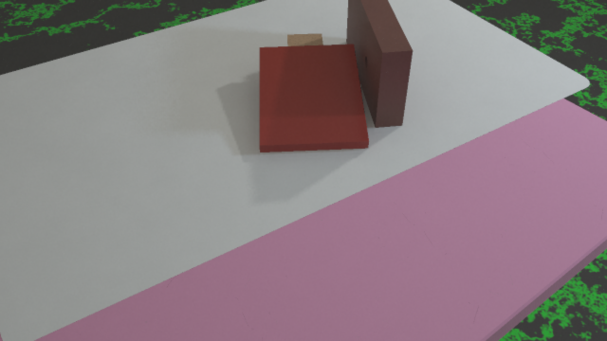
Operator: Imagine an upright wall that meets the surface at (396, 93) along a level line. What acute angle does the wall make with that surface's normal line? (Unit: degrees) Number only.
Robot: 90
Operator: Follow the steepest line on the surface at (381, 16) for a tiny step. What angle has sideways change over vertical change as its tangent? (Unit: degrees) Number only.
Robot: 90
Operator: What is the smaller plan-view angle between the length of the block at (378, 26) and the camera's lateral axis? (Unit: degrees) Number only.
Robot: 83
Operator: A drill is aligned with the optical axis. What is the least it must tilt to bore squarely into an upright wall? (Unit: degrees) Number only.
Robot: 43
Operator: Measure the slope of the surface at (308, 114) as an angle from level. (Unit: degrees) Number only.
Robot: 9
